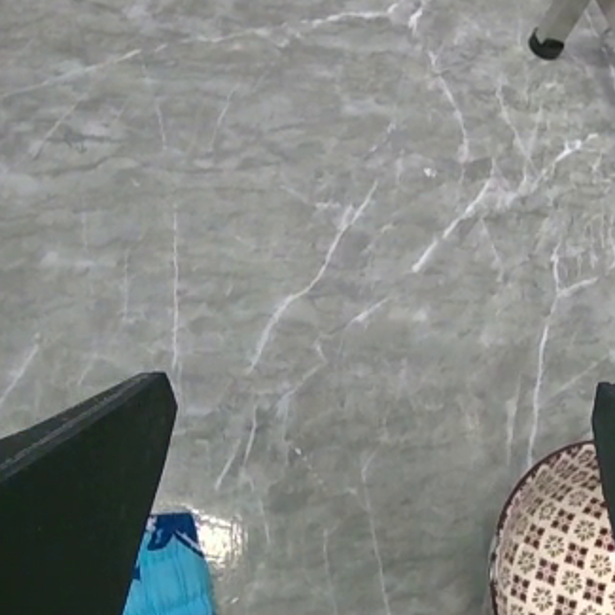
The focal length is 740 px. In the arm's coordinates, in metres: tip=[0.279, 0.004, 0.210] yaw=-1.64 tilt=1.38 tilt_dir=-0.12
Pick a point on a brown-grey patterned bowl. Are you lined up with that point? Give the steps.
Brown-grey patterned bowl: pixel (561, 606)
Spot straight below the gripper: (280, 557)
Gap right in the image ≈ 0.125 m
Gap up in the image ≈ -0.016 m
Image right, in the arm's axes = (cos(yaw), sin(yaw)) = (cos(-1.64), sin(-1.64)) = (-0.069, -0.998)
Image up, in the arm's axes = (-sin(yaw), cos(yaw)) = (0.998, -0.069)
Move = gap right × image right + gap up × image up = 0.125 × (-0.069, -0.998) + (-0.016) × (0.998, -0.069) = (-0.025, -0.124) m
Target = tip + move = (0.279, 0.004) + (-0.025, -0.124) = (0.254, -0.120) m
Length of the move = √((-0.025)² + (-0.124)²) = 0.126 m
Lined up (within 0.02 m)? 0.126 ≥ 0.02, so no
